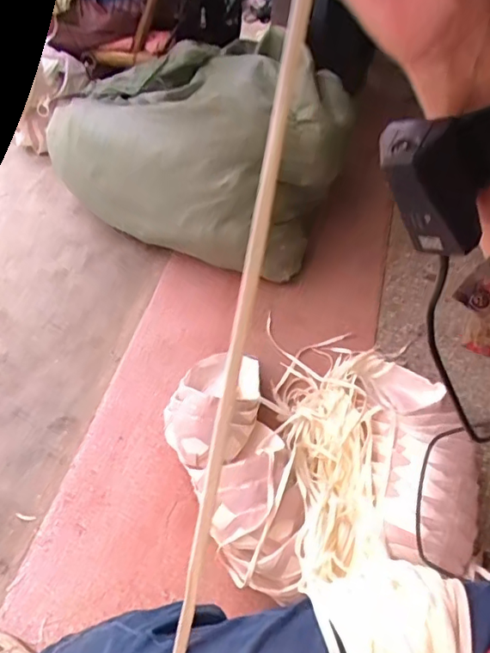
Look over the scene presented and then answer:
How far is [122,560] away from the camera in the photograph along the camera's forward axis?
2.793 feet

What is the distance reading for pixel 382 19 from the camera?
22.5 centimetres

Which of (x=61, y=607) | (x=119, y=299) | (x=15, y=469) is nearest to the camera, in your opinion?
(x=61, y=607)

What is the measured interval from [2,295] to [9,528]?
575 millimetres

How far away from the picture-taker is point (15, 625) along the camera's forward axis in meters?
0.786

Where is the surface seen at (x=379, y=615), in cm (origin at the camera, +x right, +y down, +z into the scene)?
(10.1, 21.7, 39.4)

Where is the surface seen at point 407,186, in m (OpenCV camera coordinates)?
(0.072, -0.062, 0.231)

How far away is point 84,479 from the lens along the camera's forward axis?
930 mm

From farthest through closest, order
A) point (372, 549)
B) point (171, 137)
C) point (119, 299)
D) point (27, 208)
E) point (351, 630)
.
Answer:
point (27, 208)
point (119, 299)
point (171, 137)
point (372, 549)
point (351, 630)

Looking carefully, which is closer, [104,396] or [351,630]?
[351,630]

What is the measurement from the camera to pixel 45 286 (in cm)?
126.1

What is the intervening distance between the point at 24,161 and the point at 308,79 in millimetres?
1037

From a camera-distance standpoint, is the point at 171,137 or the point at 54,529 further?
the point at 171,137

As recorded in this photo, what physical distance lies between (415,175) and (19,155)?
1746 millimetres

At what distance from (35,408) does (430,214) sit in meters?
0.953

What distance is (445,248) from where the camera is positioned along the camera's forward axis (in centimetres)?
26.3

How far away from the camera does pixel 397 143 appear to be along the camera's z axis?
231 millimetres

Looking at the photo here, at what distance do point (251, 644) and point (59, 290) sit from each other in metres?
1.013

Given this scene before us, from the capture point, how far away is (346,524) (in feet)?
2.506

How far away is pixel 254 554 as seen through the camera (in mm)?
741

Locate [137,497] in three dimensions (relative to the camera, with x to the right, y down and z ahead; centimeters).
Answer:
(-18.6, 29.7, 91.3)

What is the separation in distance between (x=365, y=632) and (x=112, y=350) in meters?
0.839

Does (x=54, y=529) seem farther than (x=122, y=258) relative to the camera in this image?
No
